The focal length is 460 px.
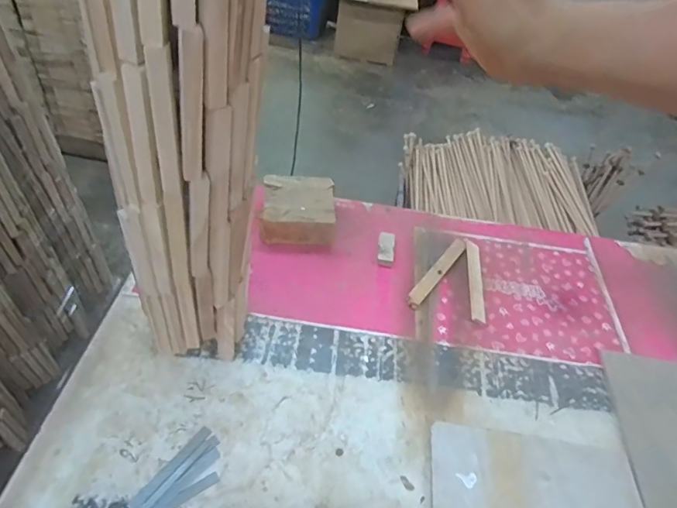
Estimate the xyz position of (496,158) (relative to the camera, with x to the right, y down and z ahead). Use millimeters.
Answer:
(549, -331, 1603)

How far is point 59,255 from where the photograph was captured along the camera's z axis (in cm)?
124.0

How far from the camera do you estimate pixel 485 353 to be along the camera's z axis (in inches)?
32.32

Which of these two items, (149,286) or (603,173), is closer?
(149,286)

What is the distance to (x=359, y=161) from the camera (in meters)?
2.248

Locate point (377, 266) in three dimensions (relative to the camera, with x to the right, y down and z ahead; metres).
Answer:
(0.079, 0.024, 0.933)

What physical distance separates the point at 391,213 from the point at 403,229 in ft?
0.204

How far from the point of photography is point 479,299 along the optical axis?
0.890 meters

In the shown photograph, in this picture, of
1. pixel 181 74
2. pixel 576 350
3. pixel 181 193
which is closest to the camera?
pixel 181 74

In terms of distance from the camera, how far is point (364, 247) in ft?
3.168

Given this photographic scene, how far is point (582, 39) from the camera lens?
0.268 meters

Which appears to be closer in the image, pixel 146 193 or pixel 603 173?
pixel 146 193

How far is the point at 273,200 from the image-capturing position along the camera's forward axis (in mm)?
946

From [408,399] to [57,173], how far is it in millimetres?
974

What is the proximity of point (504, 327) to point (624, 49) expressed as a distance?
67.6 cm

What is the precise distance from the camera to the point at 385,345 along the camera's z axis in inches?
31.84

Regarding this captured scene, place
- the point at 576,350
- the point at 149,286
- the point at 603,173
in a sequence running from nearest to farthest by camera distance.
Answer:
the point at 149,286, the point at 576,350, the point at 603,173

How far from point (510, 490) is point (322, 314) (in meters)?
0.404

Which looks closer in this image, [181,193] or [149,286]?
[181,193]

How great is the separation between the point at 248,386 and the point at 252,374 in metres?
0.023

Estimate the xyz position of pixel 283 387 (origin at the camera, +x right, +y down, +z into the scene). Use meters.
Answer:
(-0.086, 0.211, 0.732)

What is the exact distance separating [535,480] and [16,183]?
1155 mm

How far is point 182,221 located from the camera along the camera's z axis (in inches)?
20.07
